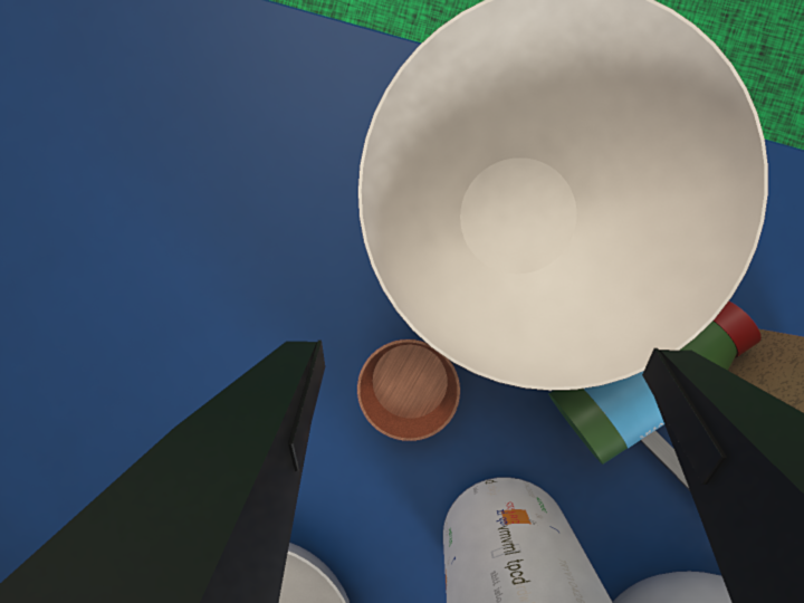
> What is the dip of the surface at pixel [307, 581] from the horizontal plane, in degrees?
0
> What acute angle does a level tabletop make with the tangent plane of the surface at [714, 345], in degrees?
27
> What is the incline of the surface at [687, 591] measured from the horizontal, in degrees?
79
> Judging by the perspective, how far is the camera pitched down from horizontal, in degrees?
85
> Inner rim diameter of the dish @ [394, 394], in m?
0.054
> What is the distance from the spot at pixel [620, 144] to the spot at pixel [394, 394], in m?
0.181
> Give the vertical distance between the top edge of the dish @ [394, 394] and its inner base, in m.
0.020
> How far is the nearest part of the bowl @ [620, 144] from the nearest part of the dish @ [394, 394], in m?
0.026
